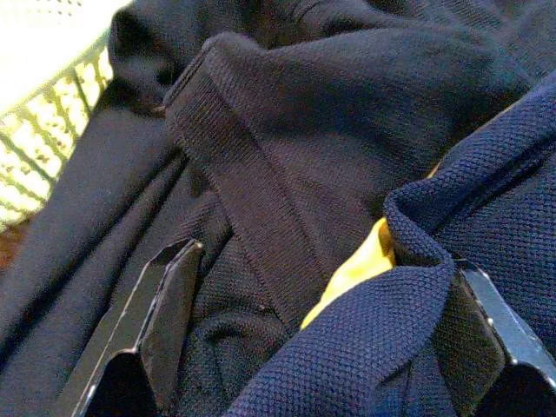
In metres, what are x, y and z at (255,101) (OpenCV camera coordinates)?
(-0.007, -0.029, 0.097)

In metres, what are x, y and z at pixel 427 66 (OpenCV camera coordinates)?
(0.038, -0.037, 0.092)

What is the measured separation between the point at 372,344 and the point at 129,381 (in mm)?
46

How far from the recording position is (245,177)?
104mm

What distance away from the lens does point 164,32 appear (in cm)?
11.1

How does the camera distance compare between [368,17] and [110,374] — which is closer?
[110,374]

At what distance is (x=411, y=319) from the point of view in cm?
7.3

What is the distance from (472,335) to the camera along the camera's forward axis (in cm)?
7.3

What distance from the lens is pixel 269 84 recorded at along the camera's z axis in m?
0.09

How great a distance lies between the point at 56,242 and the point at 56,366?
0.03m

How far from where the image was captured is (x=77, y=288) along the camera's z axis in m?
0.10

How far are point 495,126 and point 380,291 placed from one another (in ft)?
0.16

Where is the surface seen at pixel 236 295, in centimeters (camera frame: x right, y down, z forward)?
(-1.2, 2.5, 10.0)

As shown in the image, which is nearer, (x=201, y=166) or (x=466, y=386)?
(x=466, y=386)

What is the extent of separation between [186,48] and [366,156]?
6.8cm

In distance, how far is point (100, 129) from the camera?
0.405 feet

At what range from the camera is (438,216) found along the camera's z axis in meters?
0.09

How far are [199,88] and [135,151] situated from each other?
36 millimetres

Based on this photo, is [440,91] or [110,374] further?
[440,91]

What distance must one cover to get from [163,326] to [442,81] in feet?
0.30

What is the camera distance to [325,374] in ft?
0.21
